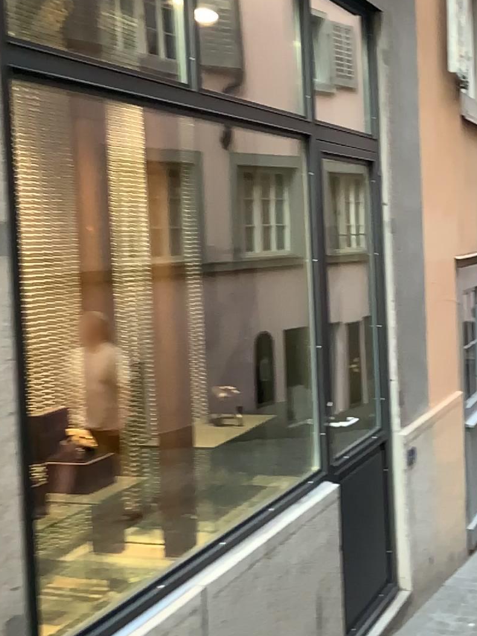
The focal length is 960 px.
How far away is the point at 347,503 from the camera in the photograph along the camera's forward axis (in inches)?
175

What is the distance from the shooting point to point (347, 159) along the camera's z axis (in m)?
4.35

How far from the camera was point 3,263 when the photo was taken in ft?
7.39

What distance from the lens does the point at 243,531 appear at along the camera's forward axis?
3461 mm

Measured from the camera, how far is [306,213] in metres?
4.16

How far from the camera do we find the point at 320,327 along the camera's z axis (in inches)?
167

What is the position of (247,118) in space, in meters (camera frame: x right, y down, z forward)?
(0.03, -0.72, 3.44)

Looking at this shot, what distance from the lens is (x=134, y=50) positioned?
286 centimetres

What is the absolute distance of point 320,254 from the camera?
4214mm

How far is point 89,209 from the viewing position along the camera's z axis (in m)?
3.63

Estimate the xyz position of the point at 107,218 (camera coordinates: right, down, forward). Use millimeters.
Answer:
(-500, -383, 3723)
